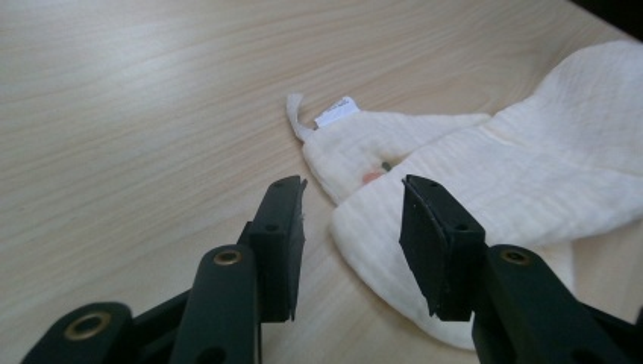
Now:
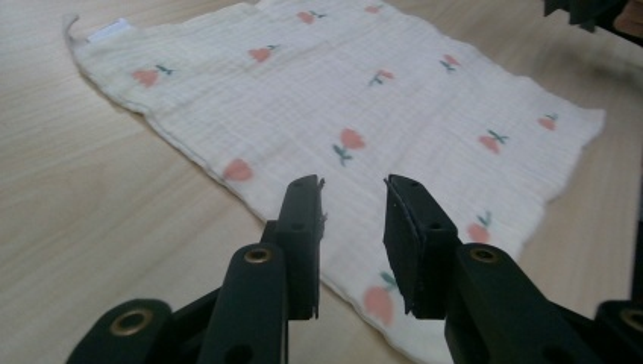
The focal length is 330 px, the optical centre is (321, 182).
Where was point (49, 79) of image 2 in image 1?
[88, 137]
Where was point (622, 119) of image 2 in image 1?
out of view
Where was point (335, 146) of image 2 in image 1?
hidden
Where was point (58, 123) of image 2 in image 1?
[93, 209]
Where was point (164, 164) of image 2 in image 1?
hidden
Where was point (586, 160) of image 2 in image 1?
out of view
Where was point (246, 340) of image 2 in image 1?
on the gripper
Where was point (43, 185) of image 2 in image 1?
hidden
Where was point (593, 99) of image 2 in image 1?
out of view
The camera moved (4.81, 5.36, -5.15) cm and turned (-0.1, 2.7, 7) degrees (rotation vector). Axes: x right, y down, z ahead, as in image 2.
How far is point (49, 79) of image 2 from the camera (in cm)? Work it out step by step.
Same point in image 1: (88, 137)
Lens distortion: small
With the camera's turn undone = (88, 137) rotated by (0.1, -2.7, -7) degrees = (60, 166)
Parallax in y = 166 - 79 = 87 px
Pixels from centre = 166 - 182 = -16 px
Depth = (focal length · move down - pixels from centre · move ahead) / parallax = (330 · 5.36 - (-16) · (-5.15)) / 87 = (1768.8 - 82.4) / 87 = 1686.4 / 87 = 19.4 cm
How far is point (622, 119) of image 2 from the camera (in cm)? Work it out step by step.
Same point in image 1: out of view, so can't triangulate
Depth by eye ≈ 30.0 cm
